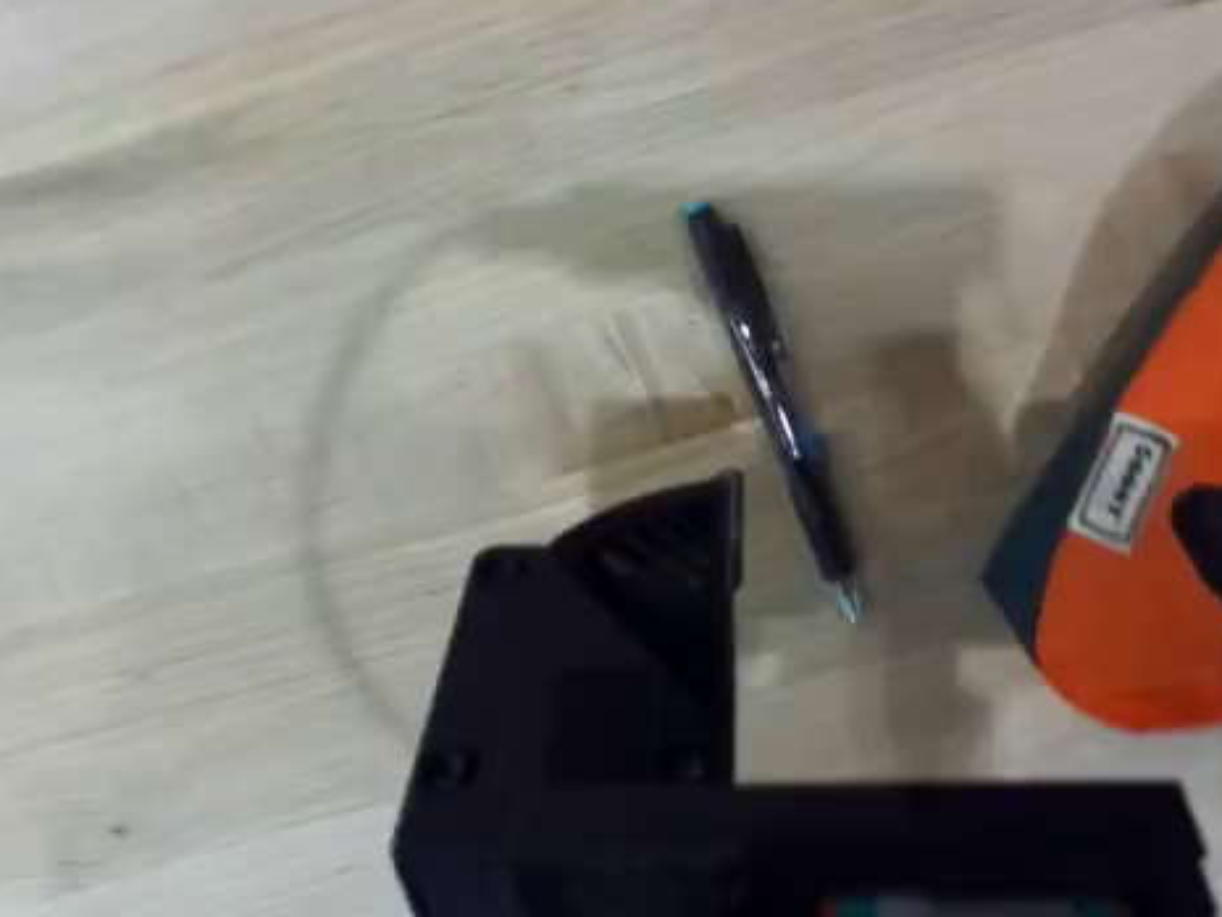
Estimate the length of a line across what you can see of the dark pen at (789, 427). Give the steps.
Physical size ~ 14.7 cm
Edges: (704, 204), (861, 617)
Size in the image = sqrt((861 - 704)**2 + (617 - 204)**2) = 442 px
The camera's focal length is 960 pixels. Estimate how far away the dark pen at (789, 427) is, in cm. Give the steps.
Distance from the camera = focal length * physical size / size in the image = 960 * 14.7 / 442 = 31.9 cm
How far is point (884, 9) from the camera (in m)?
0.307
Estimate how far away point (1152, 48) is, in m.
0.314
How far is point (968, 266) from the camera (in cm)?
31.7
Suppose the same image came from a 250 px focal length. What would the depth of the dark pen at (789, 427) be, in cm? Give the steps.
Distance from the camera = focal length * physical size / size in the image = 250 * 14.7 / 442 = 8.3 cm
